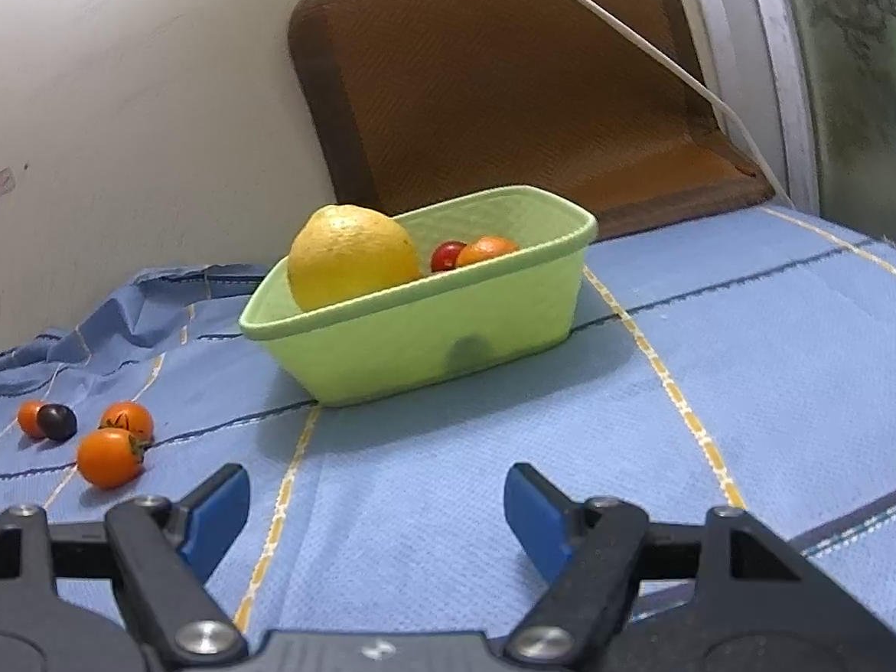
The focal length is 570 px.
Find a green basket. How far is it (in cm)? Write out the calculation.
Position in the image: (470, 319)
Edges: (264, 344), (583, 250)
Span in pixels = √((583 - 264)² + (344 - 250)²) = 333 px
Physical span ≈ 14.6 cm
Distance = focal length · physical span / span in pixels = 570 · 14.6 / 333 = 25.0 cm
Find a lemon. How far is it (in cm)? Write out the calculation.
Position in the image: (347, 253)
Edges: (287, 267), (407, 233)
Span in pixels = √((407 - 287)² + (267 - 233)²) = 125 px
Physical span ≈ 6.3 cm
Distance = focal length · physical span / span in pixels = 570 · 6.3 / 125 = 28.7 cm
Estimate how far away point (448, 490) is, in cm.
19.5
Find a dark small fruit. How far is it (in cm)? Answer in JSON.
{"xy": [53, 419], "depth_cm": 34.4}
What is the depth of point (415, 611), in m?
0.151
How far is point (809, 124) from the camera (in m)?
0.396
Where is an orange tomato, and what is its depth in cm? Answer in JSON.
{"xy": [109, 454], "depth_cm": 26.0}
